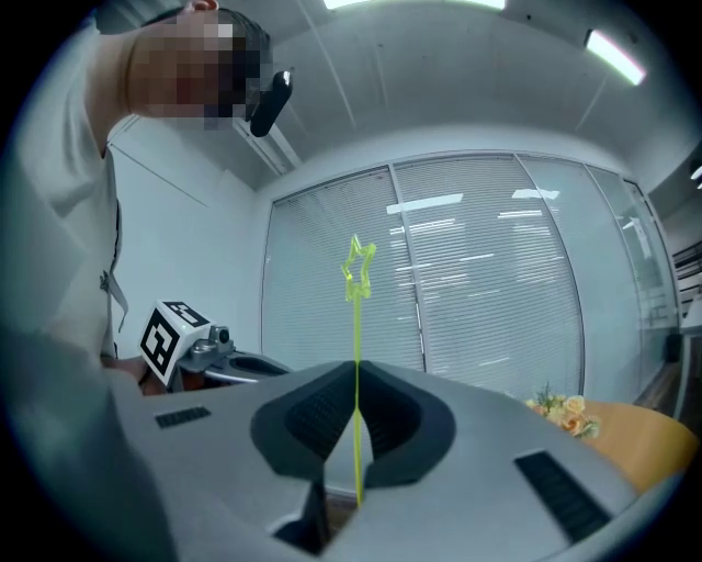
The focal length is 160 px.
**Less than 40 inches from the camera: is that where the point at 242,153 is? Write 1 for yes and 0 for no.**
0

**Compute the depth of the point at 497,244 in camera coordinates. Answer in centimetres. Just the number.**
77

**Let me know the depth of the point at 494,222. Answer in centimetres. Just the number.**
80

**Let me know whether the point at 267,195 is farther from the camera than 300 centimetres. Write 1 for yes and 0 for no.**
0

